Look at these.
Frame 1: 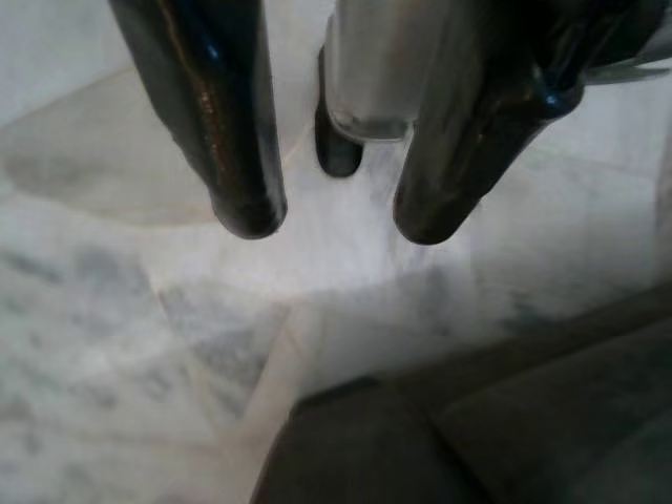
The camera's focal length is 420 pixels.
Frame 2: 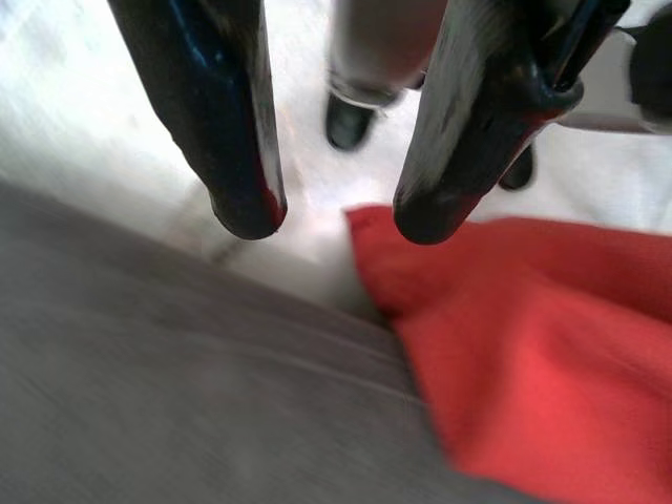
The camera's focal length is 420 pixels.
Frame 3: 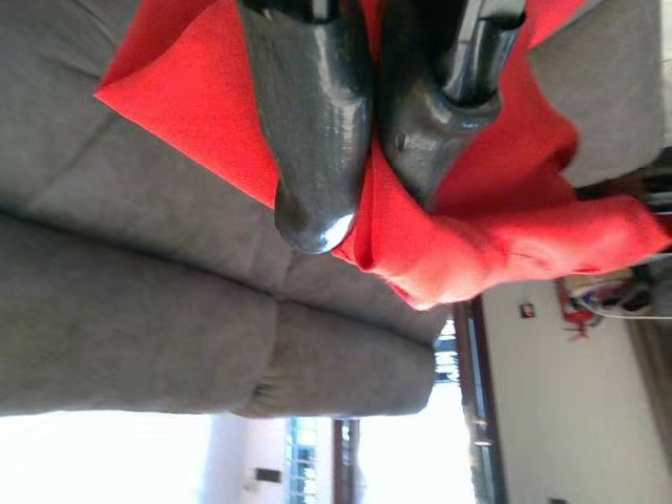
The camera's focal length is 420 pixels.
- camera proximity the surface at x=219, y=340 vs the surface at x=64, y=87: The surface at x=64, y=87
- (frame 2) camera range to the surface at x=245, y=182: 0.072 meters
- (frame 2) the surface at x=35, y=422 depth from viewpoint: 0.177 meters
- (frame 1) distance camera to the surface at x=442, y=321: 0.653 meters
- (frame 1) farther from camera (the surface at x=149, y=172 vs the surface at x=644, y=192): The surface at x=644, y=192
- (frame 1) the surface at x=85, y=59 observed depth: 0.547 meters
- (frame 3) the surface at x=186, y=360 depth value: 0.602 meters
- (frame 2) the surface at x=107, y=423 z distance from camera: 0.182 meters
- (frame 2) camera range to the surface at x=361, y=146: 0.624 meters
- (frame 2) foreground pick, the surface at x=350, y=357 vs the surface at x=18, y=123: The surface at x=350, y=357
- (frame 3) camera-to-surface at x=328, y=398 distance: 0.878 meters
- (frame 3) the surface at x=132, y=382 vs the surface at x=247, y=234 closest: The surface at x=132, y=382
